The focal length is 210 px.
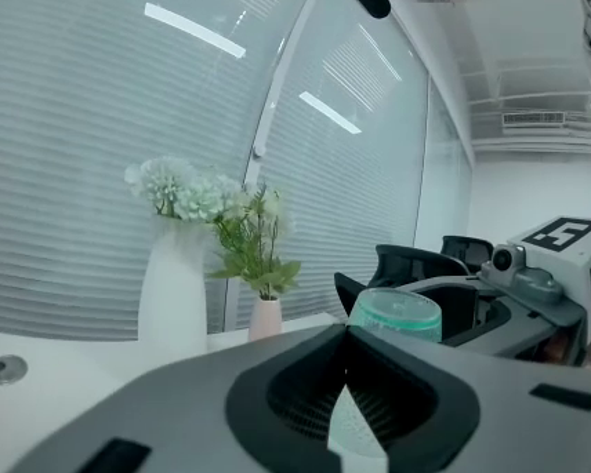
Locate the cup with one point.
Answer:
(396, 315)

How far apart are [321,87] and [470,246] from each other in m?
0.985

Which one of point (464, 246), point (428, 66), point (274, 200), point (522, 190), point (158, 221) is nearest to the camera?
point (158, 221)

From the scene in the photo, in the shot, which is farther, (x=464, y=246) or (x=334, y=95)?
(x=464, y=246)

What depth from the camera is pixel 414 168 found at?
3.460 ft

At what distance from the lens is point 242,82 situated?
47.2 centimetres

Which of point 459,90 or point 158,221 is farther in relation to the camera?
point 459,90

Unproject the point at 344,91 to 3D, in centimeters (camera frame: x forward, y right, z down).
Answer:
(67.2, 16.4, -55.3)

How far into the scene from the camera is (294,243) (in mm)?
633

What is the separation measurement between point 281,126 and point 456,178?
6.776ft

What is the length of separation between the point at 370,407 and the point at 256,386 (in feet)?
0.198

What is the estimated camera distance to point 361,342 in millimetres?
87

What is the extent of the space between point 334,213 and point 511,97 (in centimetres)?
327.3

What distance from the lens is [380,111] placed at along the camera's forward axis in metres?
0.808

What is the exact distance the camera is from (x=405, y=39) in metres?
0.891

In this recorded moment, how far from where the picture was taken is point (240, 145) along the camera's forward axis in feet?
1.660

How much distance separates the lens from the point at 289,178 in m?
0.596

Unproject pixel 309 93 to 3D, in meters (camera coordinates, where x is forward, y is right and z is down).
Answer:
(0.590, 0.029, -0.463)
